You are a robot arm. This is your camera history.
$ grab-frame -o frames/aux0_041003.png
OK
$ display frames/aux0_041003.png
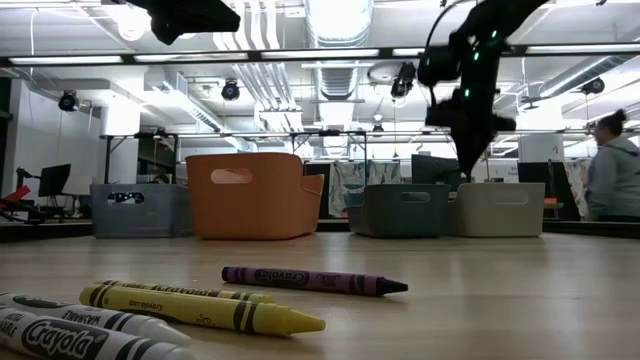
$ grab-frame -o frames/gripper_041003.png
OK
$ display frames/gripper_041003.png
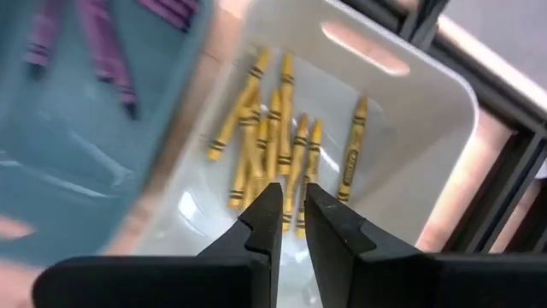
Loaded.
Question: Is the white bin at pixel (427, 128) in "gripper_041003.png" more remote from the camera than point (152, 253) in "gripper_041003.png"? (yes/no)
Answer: no

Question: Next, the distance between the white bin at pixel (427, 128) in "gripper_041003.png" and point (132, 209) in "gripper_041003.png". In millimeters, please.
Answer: 216

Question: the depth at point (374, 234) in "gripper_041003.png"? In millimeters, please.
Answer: 67

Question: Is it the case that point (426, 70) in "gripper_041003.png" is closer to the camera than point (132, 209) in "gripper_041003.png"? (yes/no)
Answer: yes

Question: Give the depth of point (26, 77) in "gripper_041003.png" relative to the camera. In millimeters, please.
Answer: 193

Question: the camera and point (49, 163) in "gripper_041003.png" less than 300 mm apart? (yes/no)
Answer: yes

